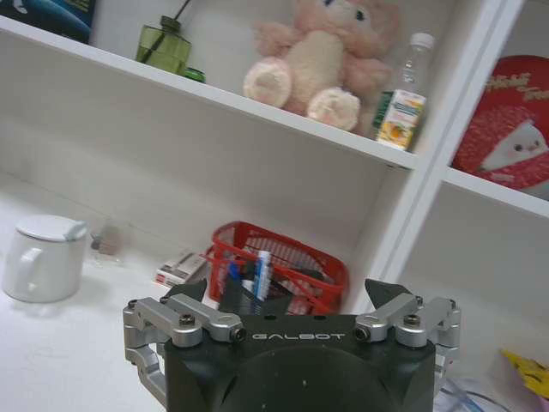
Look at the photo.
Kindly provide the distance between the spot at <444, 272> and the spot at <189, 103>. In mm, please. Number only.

628

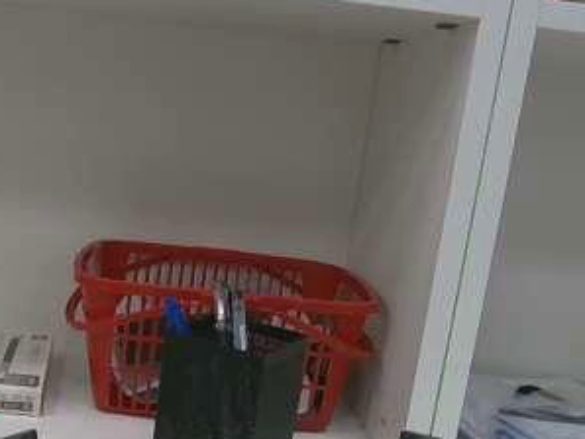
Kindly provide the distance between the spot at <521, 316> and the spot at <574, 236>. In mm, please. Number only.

95

